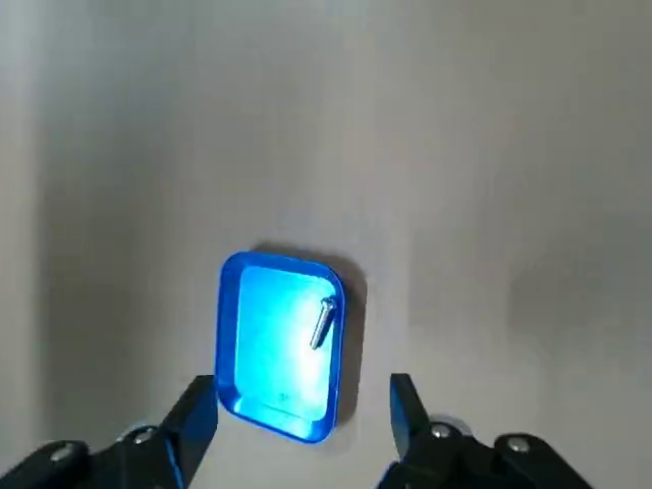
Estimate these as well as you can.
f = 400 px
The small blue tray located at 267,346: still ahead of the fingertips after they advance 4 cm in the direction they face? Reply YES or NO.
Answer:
YES
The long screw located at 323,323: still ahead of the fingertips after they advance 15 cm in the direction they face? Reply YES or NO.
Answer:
NO
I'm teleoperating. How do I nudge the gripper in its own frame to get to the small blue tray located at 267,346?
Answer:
Move 30 mm left, 20 mm down and 93 mm forward.
